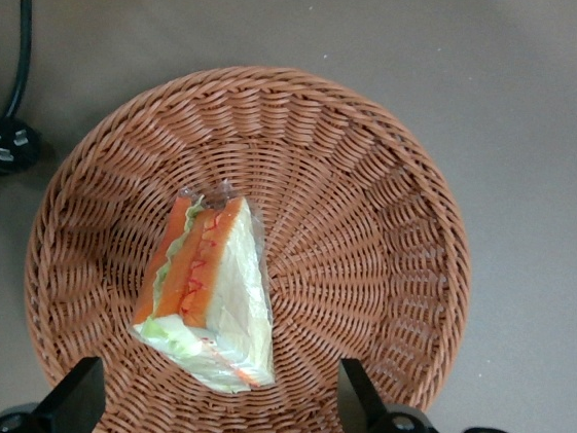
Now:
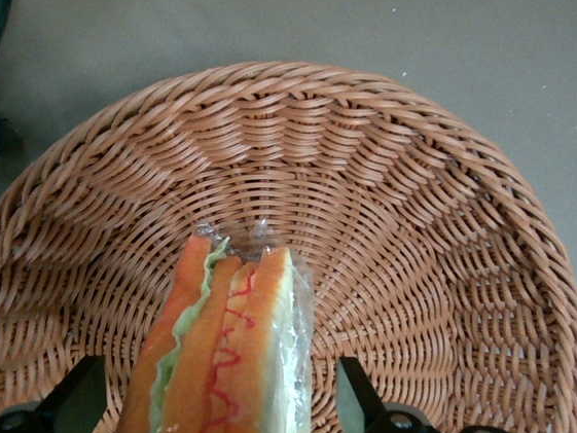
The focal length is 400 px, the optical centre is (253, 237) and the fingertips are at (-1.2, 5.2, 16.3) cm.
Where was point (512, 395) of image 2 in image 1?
[425, 286]
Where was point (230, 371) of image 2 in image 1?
[200, 269]
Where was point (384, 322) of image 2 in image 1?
[326, 244]
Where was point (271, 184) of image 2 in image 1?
[231, 154]
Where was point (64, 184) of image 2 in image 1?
[86, 172]
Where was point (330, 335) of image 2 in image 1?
[287, 258]
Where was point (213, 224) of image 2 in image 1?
[193, 188]
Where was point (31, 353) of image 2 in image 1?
[81, 291]
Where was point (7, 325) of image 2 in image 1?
[63, 271]
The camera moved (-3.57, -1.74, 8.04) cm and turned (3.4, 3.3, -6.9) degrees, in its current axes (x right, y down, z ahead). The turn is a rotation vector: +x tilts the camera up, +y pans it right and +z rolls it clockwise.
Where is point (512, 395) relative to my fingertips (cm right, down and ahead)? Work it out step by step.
In image 1: (425, 286)
Lens distortion: small
Without the rotation = (425, 286) rotated by (-3.4, -3.3, 6.9) degrees = (392, 328)
Disparity in x = 392 - 512 = -120 px
Pixels from centre = 392 - 253 = 139 px
Depth = (focal length * move right - pixels from centre * move ahead) / disparity = (400 * (-3.57) - 139 * 8.04) / (-120) = (-1428 - 1117.56) / (-120) = -2545.56 / (-120) = 21.2 cm
Right of the camera: about 13.9 cm
Down from the camera: about 8.4 cm
From the fingertips = (right, down, depth) - fingertips = (13.9, 8.4, 21.2) - (-1.2, 5.2, 16.3) = (15.1, 3.2, 4.9) cm
Between the fingers? no
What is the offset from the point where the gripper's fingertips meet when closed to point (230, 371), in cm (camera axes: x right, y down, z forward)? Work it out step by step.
In image 1: (200, 269)
Lens distortion: small
Without the rotation = (200, 269) rotated by (-3.4, -3.3, 6.9) degrees = (171, 285)
Disparity in y = 285 - 371 = -86 px
Pixels from centre = 285 - 237 = 48 px
Depth = (focal length * move down - pixels from centre * move ahead) / disparity = (400 * (-1.74) - 48 * 8.04) / (-86) = (-696 - 385.92) / (-86) = -1081.92 / (-86) = 12.6 cm
Right of the camera = (x - centre x) * depth / focal length = (230 - 253) * 12.6 / 400 = -0.7 cm
Down from the camera = (y - centre y) * depth / focal length = (371 - 237) * 12.6 / 400 = 4.2 cm
From the fingertips = (right, down, depth) - fingertips = (-0.7, 4.2, 12.6) - (-1.2, 5.2, 16.3) = (0.5, -1.0, -3.7) cm
Between the fingers? maybe
